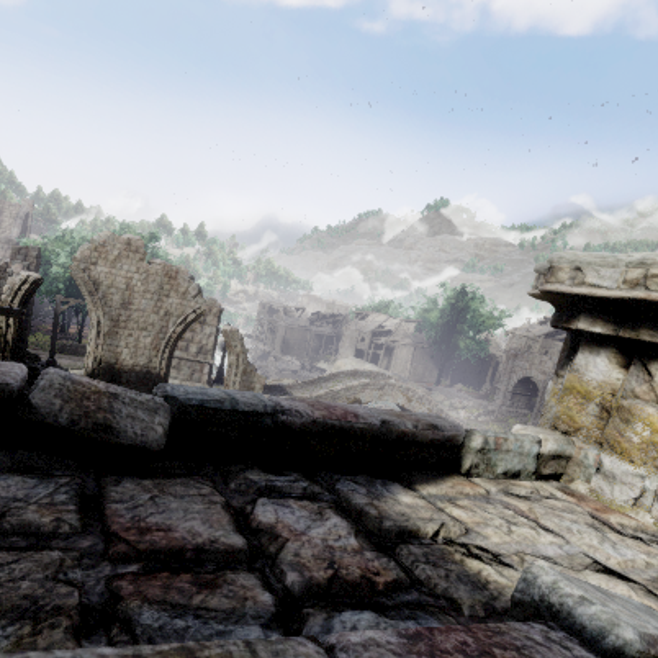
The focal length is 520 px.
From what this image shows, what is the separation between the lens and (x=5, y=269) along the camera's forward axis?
90.3 ft

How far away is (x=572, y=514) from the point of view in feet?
8.90

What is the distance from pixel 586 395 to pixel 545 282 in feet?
2.43

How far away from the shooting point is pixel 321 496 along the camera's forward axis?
2.16 meters

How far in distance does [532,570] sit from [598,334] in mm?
2459

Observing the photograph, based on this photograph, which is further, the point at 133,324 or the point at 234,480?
the point at 133,324

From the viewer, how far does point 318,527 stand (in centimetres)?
185

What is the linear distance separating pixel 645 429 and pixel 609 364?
46 centimetres

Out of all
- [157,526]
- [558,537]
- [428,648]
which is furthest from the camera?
[558,537]

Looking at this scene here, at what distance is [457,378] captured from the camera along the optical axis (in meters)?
75.7

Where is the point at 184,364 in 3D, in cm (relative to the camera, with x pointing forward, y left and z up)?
(3240, 927, -236)

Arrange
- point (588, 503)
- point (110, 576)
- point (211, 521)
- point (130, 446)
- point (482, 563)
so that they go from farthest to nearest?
1. point (588, 503)
2. point (130, 446)
3. point (482, 563)
4. point (211, 521)
5. point (110, 576)

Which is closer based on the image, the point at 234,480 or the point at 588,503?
the point at 234,480

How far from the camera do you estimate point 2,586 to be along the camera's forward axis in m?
1.12

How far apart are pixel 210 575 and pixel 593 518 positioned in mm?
2183

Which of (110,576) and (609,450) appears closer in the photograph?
(110,576)

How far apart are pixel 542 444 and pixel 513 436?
0.26m

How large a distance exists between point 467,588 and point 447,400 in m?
57.0

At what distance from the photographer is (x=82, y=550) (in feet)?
4.42

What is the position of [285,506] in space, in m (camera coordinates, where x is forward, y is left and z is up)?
(1.97, 0.17, -0.70)

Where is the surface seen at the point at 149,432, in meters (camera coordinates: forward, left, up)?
(2.03, 0.73, -0.43)

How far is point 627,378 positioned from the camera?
3146 mm

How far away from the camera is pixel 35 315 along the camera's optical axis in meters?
61.8
